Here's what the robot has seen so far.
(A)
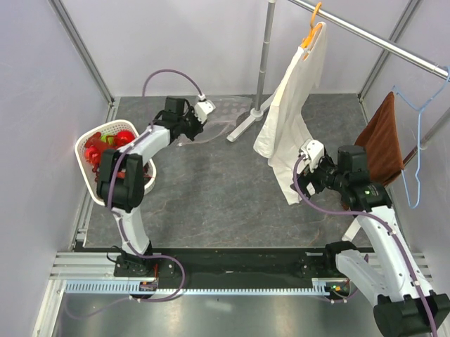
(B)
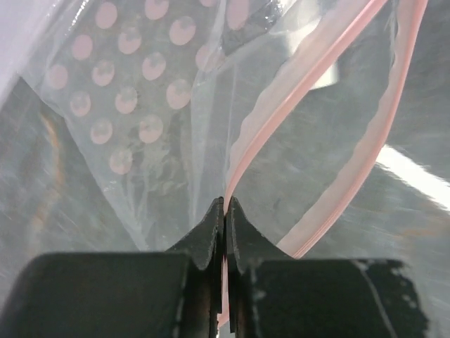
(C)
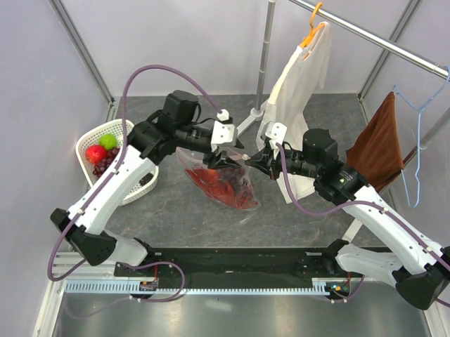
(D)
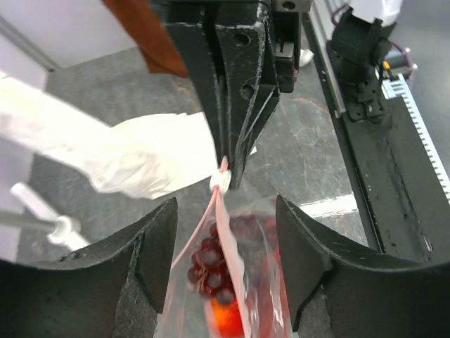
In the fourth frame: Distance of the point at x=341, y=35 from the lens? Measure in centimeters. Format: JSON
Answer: {"value_cm": 43.2}
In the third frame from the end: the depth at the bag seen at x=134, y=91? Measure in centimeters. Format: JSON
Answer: {"value_cm": 26.2}
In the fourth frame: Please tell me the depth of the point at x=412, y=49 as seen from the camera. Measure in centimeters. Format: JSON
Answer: {"value_cm": 53.7}
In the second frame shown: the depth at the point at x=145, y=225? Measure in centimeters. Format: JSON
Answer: {"value_cm": 25.5}
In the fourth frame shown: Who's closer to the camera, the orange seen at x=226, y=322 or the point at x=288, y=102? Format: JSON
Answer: {"value": "orange seen at x=226, y=322"}
